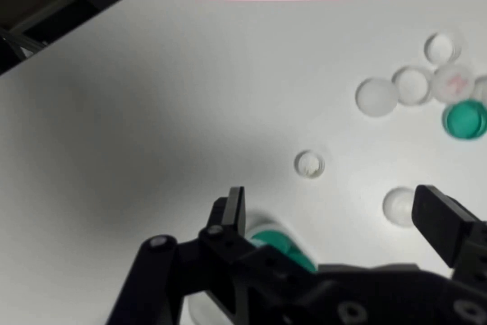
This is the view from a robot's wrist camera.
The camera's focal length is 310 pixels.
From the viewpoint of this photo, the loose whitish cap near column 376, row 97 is 12.7 in away.
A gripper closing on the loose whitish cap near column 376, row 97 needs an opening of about 1.8 in.
